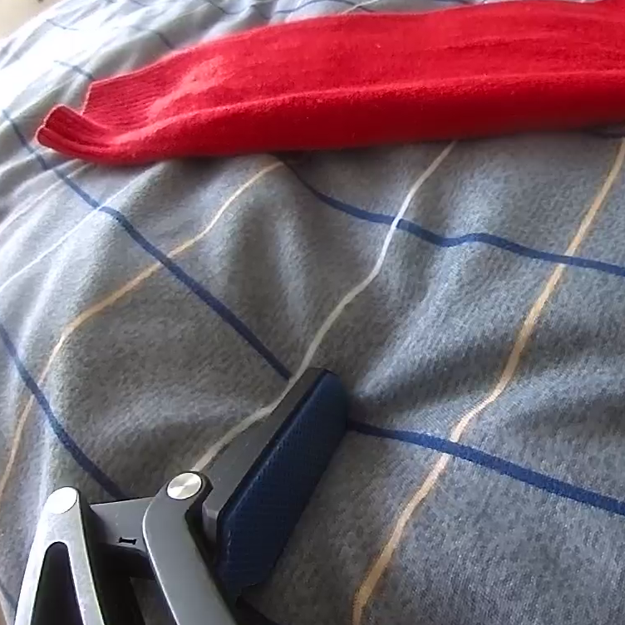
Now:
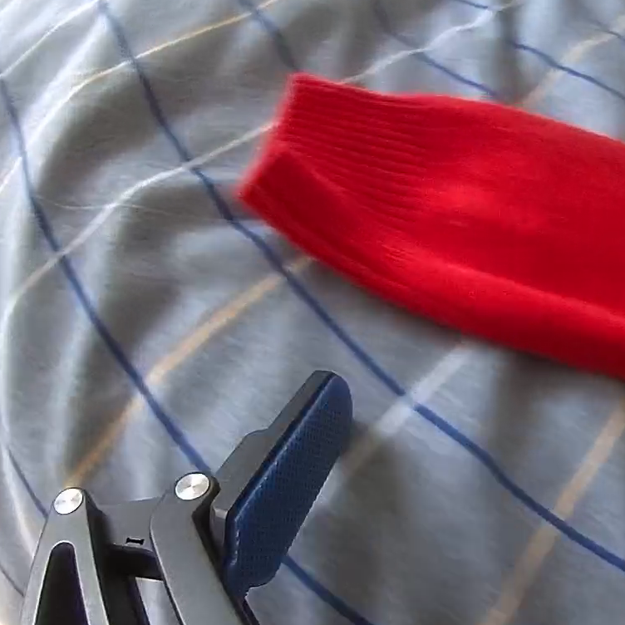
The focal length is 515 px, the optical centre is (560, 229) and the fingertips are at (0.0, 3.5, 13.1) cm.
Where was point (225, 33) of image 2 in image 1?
[64, 88]
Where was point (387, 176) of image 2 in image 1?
[137, 107]
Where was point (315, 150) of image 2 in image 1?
[100, 112]
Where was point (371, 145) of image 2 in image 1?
[132, 96]
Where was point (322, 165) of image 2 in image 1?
[98, 119]
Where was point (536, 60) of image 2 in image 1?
[278, 15]
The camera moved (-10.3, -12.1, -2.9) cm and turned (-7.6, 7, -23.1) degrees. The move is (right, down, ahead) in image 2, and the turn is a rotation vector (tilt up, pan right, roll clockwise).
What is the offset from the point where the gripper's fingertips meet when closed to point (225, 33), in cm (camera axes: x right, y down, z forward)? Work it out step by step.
Match in image 1: (64, 88)
Lens distortion: too large to triangulate
Depth by eye: about 14.6 cm
Right of the camera: about -12.0 cm
Down from the camera: about -7.0 cm
From the fingertips = (right, down, depth) - fingertips = (-12.0, -7.0, 14.6) - (0.0, 3.5, 13.1) = (-12.0, -10.5, 1.5) cm
Would the fingertips close on that exact spot? no
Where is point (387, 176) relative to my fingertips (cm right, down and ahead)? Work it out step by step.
Match in image 1: (137, 107)
Lens distortion: too large to triangulate
Depth by eye: about 15.3 cm
Right of the camera: about -5.4 cm
Down from the camera: about -1.7 cm
From the fingertips = (right, down, depth) - fingertips = (-5.4, -1.7, 15.3) - (0.0, 3.5, 13.1) = (-5.4, -5.2, 2.2) cm
Would the fingertips close on that exact spot? no
